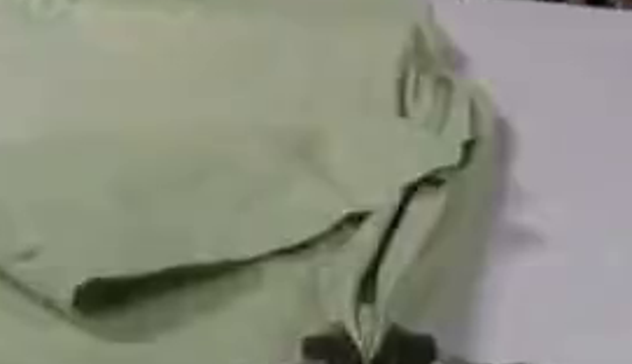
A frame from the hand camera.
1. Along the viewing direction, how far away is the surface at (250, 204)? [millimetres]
306 millimetres.
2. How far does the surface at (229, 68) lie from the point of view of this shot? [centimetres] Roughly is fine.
42 centimetres from the camera.
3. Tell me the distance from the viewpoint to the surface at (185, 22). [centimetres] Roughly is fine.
About 48 centimetres.
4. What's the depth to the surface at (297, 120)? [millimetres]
Around 369 millimetres.
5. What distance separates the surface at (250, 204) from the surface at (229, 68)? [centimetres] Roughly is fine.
My estimate is 14 centimetres.
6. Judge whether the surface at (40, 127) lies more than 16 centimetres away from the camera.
Yes
